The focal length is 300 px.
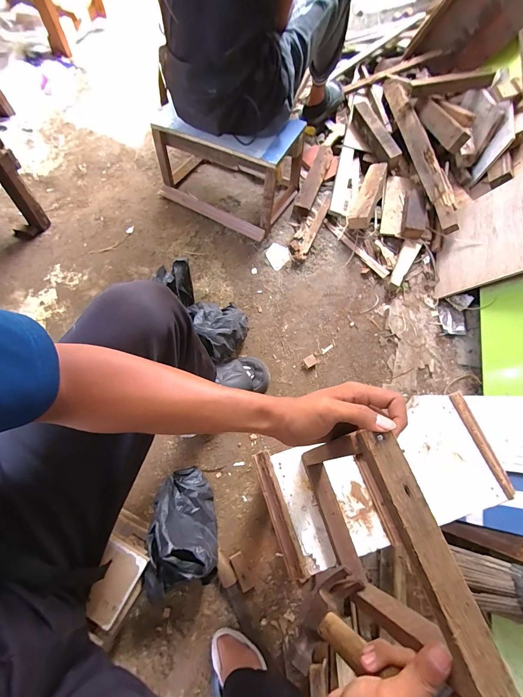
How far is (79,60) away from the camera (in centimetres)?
145.3

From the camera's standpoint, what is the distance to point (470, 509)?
47.3 cm

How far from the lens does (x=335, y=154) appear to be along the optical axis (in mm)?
1287

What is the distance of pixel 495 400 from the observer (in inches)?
30.06

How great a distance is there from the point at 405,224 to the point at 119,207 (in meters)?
1.02

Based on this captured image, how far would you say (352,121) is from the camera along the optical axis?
127.2 centimetres

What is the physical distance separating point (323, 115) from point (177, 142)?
28.47 inches

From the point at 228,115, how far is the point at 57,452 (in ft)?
2.93

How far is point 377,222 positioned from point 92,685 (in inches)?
51.71

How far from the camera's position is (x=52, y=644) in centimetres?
31.8

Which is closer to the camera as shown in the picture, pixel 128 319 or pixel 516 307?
pixel 128 319

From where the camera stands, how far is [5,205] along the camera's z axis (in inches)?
42.15

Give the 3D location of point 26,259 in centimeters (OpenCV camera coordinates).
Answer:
(-77.9, -29.3, 97.6)

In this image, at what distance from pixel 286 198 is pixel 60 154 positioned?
2.897 ft

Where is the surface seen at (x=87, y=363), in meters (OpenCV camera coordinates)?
(-0.169, 0.015, 0.286)

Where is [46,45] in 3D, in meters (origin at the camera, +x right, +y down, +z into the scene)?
(-0.920, -1.294, 1.292)

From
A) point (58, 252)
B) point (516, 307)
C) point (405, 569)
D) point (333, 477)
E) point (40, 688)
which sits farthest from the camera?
point (58, 252)

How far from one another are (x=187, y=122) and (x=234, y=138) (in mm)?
147

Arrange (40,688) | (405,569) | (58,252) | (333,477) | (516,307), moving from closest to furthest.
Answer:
(40,688)
(333,477)
(405,569)
(516,307)
(58,252)

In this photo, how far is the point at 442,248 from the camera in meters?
1.06

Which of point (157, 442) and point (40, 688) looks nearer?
point (40, 688)

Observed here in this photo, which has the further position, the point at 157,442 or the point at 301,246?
the point at 301,246

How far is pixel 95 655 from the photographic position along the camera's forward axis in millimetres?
376
